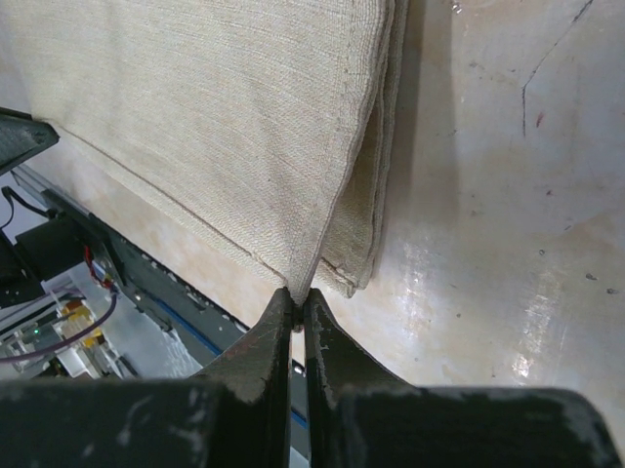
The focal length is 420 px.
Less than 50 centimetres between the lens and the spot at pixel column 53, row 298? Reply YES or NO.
NO
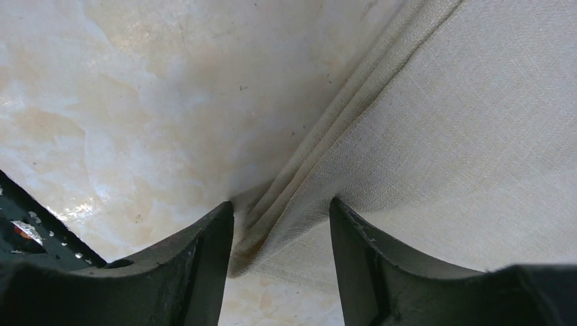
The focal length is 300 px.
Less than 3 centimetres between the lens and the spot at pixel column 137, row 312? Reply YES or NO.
NO
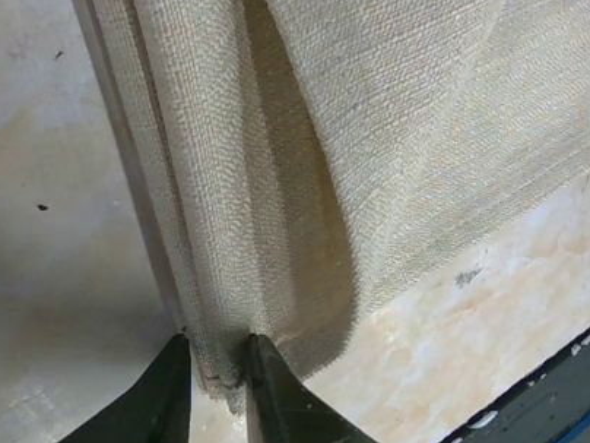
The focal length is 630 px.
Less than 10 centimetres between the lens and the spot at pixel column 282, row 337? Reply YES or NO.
NO
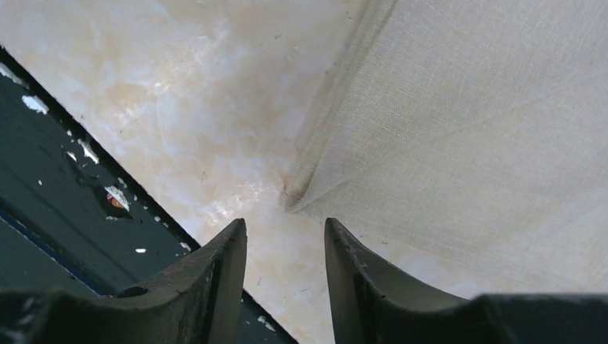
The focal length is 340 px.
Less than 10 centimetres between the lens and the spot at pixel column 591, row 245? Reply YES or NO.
NO
